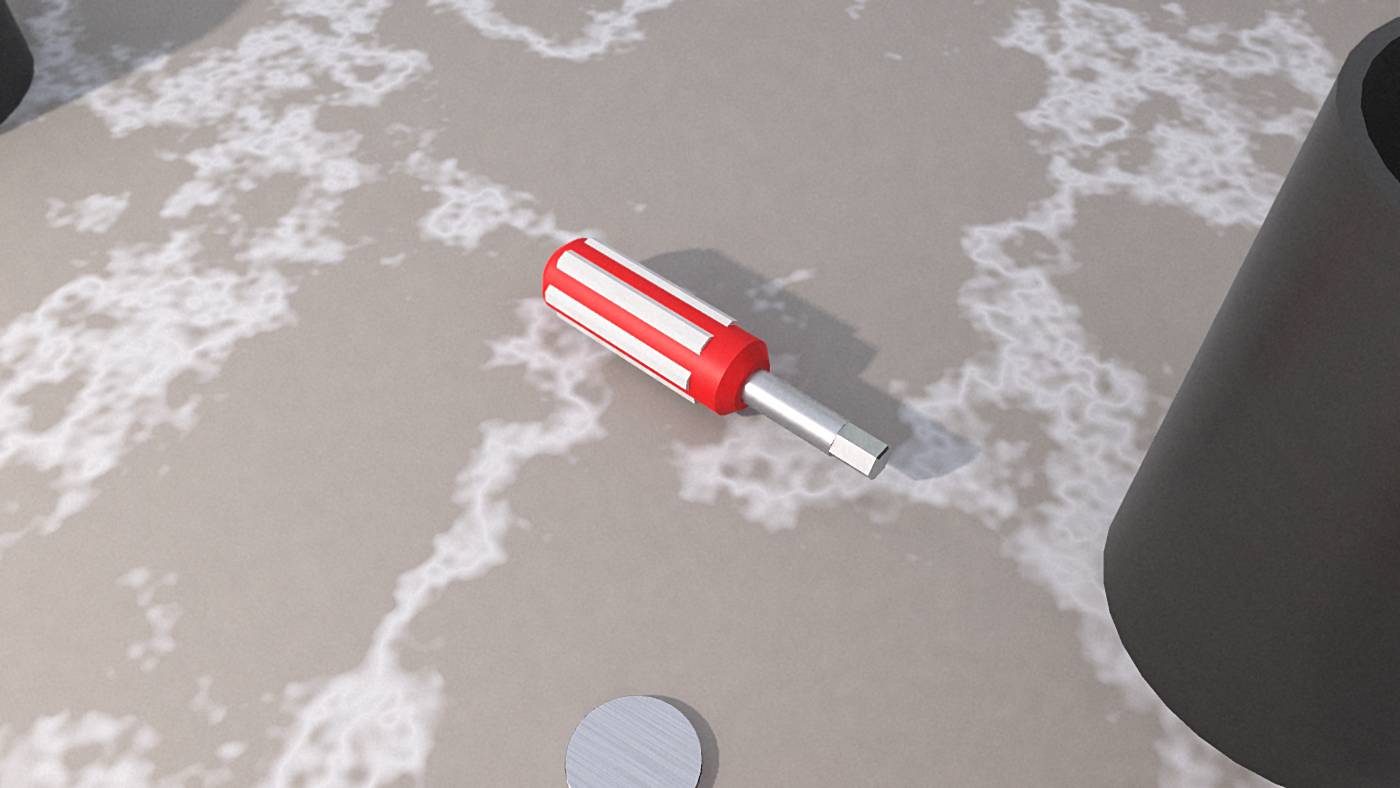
Input: Compute the depth of the spot at pixel (1294, 229) in camera coordinates.
Output: The spot at pixel (1294, 229) sits about 14.8 cm away.
Input: Compute the depth of the spot at pixel (1269, 476) in camera coordinates.
Output: The spot at pixel (1269, 476) sits about 15.8 cm away.
Input: Compute the depth of the spot at pixel (1369, 161) in camera coordinates.
Output: The spot at pixel (1369, 161) sits about 13.3 cm away.
Input: Compute the depth of the screwdriver @ (691, 347) in camera coordinates.
Output: The screwdriver @ (691, 347) sits about 23.2 cm away.
